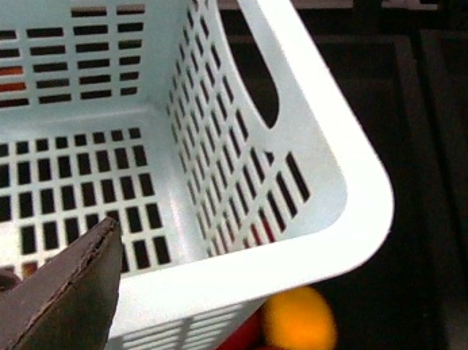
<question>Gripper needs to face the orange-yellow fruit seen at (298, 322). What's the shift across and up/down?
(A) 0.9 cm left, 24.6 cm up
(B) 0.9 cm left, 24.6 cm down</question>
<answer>(B) 0.9 cm left, 24.6 cm down</answer>
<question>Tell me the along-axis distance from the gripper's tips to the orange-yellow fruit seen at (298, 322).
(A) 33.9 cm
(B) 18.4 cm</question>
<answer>(B) 18.4 cm</answer>
